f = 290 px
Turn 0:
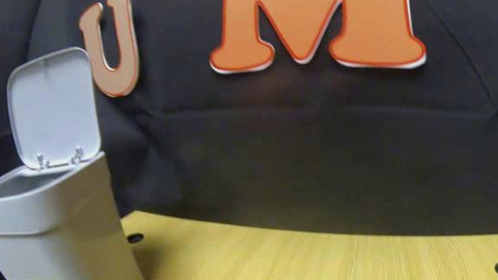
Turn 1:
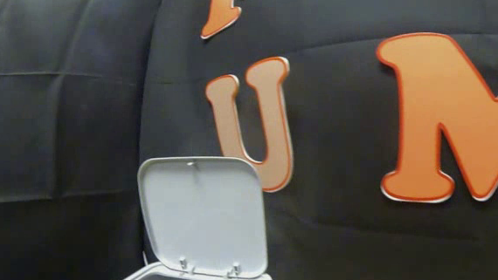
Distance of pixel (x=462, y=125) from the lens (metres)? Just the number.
0.332
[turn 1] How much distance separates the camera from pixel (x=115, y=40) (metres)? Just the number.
0.803
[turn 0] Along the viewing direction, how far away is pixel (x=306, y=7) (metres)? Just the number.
0.402
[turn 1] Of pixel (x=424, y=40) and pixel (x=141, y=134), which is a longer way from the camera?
pixel (x=141, y=134)
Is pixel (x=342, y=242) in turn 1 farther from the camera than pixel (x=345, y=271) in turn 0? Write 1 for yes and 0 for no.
1
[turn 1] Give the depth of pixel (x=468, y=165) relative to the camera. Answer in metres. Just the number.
0.326
